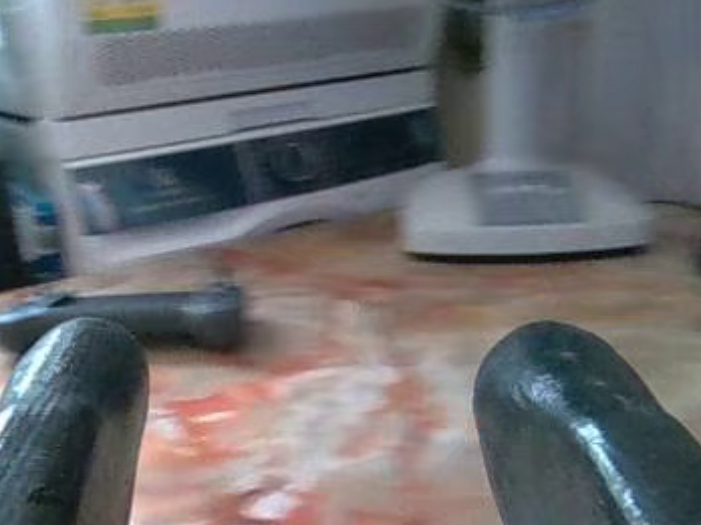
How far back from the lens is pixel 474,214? 817 mm
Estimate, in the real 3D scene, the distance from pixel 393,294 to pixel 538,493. 645 mm
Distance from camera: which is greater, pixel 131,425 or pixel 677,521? Pixel 131,425
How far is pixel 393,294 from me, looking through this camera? 731 mm
